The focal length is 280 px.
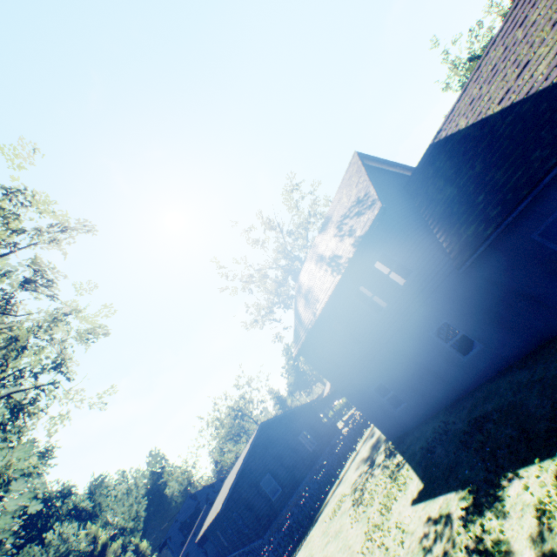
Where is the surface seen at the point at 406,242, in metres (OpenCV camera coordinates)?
(5.04, -1.42, 10.94)

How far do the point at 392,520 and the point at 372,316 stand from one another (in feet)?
24.3

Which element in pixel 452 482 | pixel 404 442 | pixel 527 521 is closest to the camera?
pixel 527 521

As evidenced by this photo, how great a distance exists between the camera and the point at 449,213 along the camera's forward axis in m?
11.0

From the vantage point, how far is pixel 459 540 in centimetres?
609

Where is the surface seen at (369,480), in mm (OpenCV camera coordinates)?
(4401, 9792, 13477)

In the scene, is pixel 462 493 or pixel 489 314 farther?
pixel 489 314

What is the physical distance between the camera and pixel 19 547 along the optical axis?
39.4 m

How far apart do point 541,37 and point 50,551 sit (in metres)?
61.6

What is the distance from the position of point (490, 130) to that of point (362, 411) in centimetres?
1443

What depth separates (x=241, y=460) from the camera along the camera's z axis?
78.0 feet

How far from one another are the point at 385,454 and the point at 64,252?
1777 cm

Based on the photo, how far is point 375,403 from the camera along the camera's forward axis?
49.2 ft

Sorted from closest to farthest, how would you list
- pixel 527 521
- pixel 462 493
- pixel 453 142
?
pixel 527 521, pixel 462 493, pixel 453 142

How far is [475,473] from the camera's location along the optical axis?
24.1 ft

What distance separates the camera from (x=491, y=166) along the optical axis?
31.2ft

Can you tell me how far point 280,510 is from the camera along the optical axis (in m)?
21.3

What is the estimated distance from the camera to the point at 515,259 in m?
8.90

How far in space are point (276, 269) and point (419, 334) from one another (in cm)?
2325

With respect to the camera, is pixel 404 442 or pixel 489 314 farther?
pixel 404 442

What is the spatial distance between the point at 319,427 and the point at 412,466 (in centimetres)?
1741

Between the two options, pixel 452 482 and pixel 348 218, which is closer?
pixel 452 482

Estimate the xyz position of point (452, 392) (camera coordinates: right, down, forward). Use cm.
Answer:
(744, 488, 1188)
